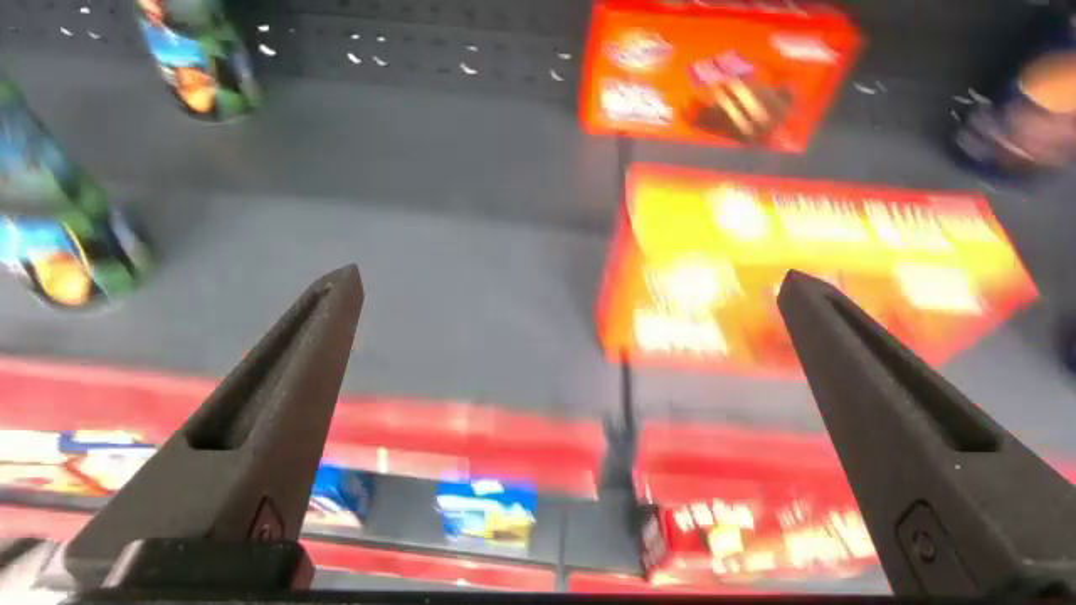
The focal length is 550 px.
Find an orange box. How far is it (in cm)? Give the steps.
Location: (718, 73)
Edges: (587, 56), (841, 81)
Size in the image = sqrt((841 - 587)^2 + (81 - 56)^2) = 255 px
Actual size ≈ 18.8 cm
Depth = focal length * actual size / size in the image = 550 * 18.8 / 255 = 40.5 cm
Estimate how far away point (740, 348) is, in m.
0.298
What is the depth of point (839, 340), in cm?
9.9
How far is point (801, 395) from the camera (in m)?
0.304
